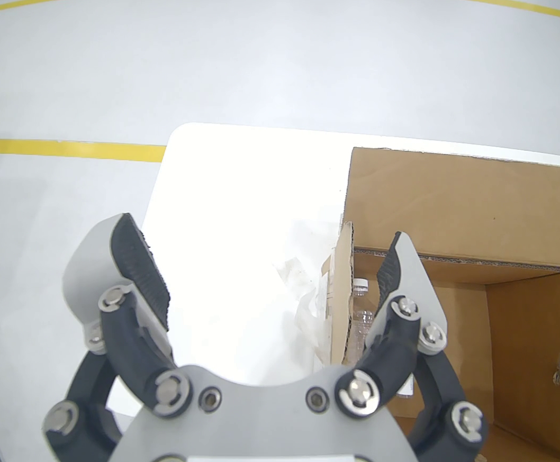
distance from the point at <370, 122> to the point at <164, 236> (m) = 1.18
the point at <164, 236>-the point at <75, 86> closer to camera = point at <164, 236>
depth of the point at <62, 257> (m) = 1.09
